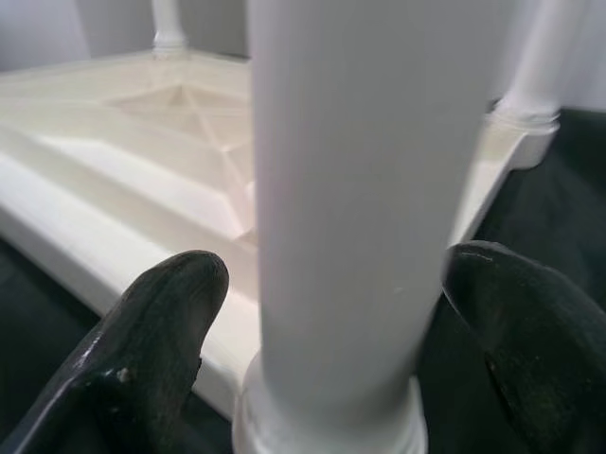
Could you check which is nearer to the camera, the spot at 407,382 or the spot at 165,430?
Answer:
the spot at 165,430
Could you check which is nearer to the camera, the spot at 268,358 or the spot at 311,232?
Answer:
the spot at 311,232
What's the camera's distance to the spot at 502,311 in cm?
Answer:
~7.5 centimeters
